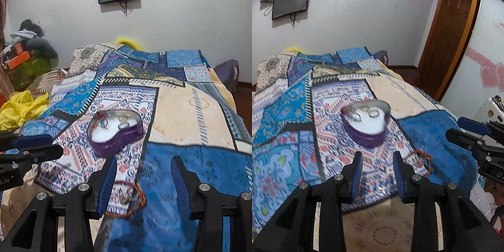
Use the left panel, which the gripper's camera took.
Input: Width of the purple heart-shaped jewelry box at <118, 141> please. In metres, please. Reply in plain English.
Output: The estimated width of the purple heart-shaped jewelry box at <118, 141> is 0.097 metres.
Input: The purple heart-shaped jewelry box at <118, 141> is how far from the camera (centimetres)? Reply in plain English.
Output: The range from the camera to the purple heart-shaped jewelry box at <118, 141> is 23.3 centimetres.
